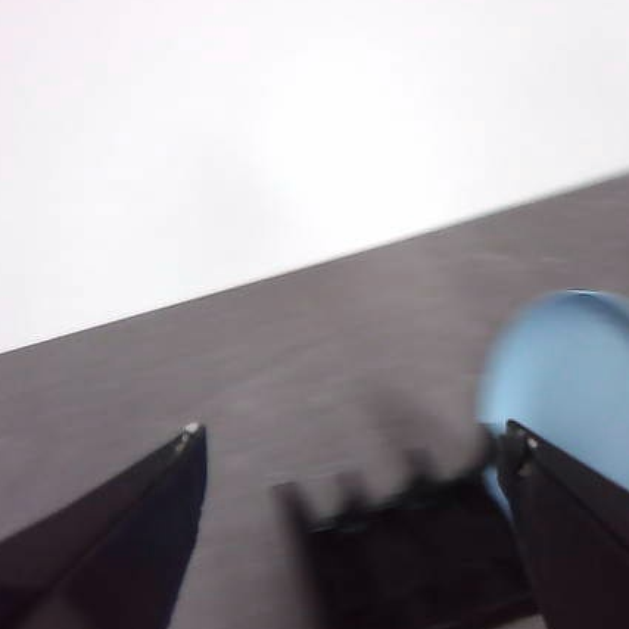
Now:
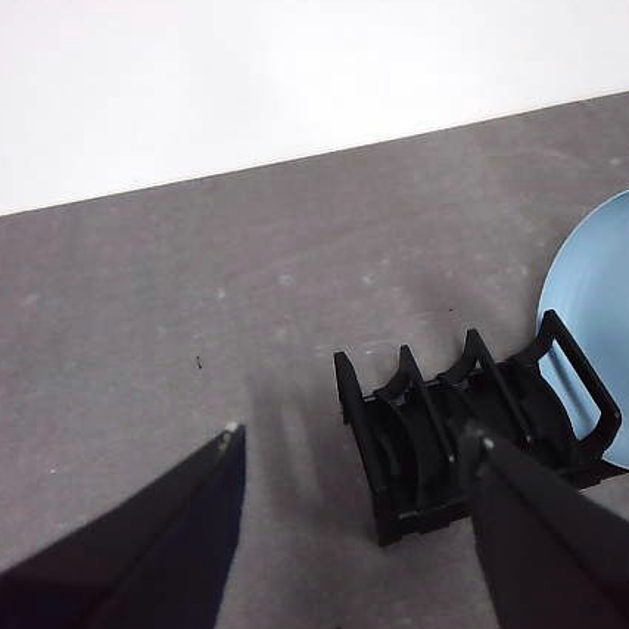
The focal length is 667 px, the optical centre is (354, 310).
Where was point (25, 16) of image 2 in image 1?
out of view
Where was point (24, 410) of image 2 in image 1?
out of view
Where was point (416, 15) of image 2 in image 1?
[351, 143]
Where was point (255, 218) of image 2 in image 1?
[212, 345]
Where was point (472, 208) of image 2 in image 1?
[421, 318]
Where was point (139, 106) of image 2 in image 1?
[94, 249]
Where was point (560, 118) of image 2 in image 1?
[504, 222]
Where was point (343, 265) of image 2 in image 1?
[297, 386]
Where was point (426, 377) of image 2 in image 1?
[379, 501]
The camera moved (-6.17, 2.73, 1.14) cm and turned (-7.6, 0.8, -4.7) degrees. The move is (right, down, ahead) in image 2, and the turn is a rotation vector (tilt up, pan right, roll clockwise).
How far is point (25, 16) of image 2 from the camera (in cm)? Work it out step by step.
In image 1: out of view, so can't triangulate
Depth ~ 63.7 cm
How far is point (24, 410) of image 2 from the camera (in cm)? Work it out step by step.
In image 1: out of view, so can't triangulate
Depth ~ 58.4 cm
